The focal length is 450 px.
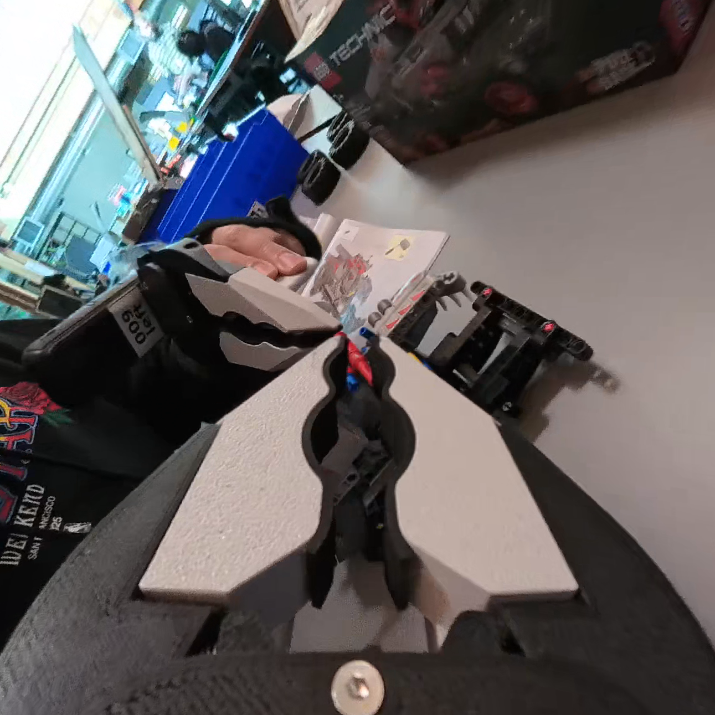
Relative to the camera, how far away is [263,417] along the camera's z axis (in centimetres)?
9.5

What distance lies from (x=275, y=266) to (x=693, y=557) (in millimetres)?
230

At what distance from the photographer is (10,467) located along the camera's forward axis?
0.287 metres

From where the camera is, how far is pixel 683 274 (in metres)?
0.200

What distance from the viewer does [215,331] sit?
0.936ft

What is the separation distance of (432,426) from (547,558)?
34 millimetres

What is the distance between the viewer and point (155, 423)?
1.520 ft

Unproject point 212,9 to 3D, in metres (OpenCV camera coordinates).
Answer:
(-1.287, -3.077, 4.127)

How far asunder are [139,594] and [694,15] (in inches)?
14.12

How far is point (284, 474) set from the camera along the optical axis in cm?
8.1

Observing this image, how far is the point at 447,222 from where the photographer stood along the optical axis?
36.4cm

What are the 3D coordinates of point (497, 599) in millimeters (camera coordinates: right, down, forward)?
(20, 34, 61)

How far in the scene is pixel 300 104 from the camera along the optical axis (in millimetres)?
1012

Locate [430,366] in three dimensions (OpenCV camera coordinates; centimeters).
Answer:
(3.6, 0.5, 22.1)

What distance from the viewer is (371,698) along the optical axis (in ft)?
0.162
